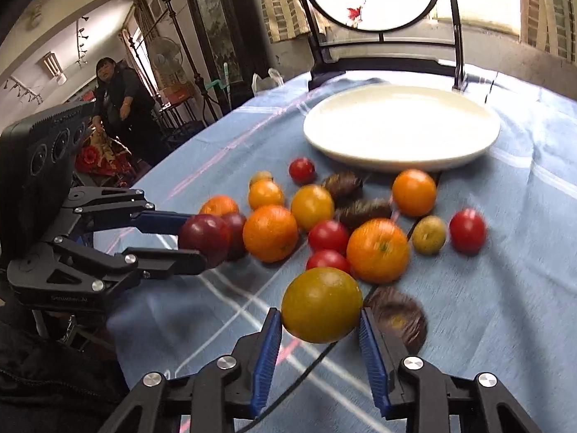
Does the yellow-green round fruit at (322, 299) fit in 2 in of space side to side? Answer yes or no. Yes
